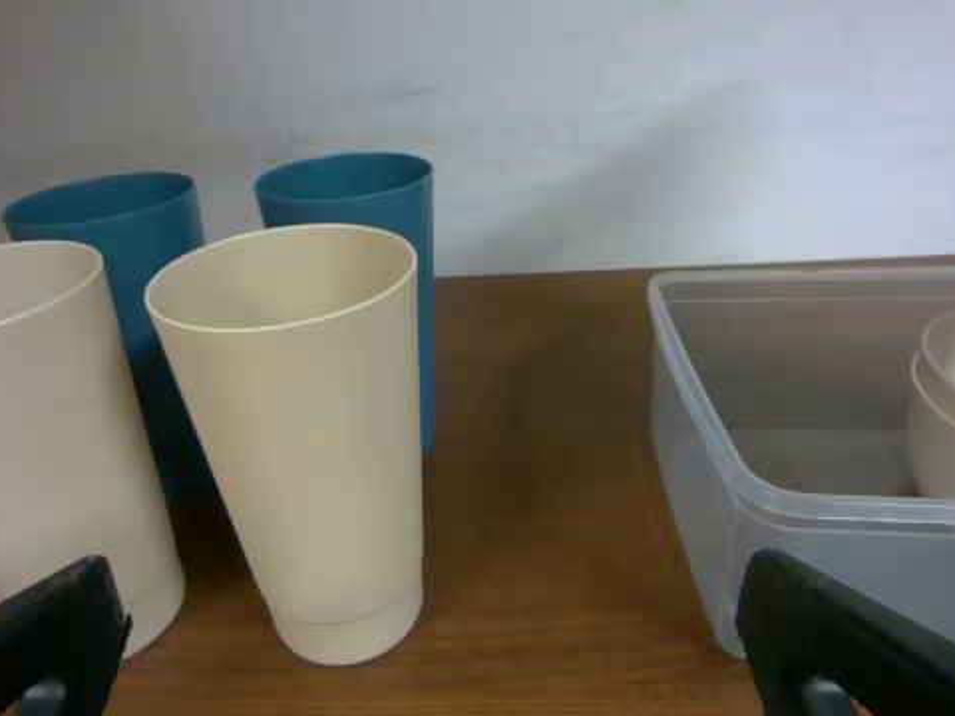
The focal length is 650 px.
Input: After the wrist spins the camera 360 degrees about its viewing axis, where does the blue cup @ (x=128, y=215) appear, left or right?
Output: left
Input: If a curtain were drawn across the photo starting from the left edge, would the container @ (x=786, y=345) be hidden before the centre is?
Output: no
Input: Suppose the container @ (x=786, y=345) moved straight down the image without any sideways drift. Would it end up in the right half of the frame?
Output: yes
